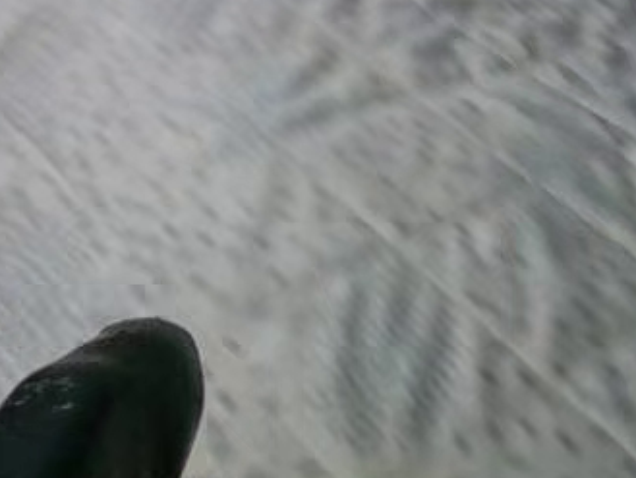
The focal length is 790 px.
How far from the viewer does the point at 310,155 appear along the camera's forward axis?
0.407 metres

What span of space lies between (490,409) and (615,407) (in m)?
0.053

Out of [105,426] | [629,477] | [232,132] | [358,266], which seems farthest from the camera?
[232,132]

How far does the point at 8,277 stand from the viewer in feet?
1.076

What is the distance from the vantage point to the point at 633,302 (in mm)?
345

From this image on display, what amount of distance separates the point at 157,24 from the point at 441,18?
18.6 centimetres

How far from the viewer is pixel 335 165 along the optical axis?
404mm

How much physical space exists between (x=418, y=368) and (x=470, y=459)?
4.4cm

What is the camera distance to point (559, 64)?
0.509m

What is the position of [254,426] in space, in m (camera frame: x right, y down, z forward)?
(-0.023, 0.068, 0.283)

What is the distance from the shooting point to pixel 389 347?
31.5 centimetres

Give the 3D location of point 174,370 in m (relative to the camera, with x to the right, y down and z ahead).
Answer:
(-0.017, 0.016, 0.095)

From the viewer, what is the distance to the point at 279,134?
0.418 meters

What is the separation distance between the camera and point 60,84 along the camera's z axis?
1.430 ft

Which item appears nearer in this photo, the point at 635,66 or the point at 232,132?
the point at 232,132

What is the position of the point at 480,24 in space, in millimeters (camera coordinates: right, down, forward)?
(110, -144, 539)

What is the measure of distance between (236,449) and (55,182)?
166 millimetres

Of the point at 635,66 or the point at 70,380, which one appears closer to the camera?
the point at 70,380

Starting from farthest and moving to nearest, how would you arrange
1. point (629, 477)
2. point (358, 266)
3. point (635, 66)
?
point (635, 66), point (358, 266), point (629, 477)

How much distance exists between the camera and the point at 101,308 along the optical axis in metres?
0.319

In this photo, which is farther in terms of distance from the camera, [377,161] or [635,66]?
[635,66]

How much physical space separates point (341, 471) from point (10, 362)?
0.418ft

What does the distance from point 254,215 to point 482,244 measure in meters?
0.107
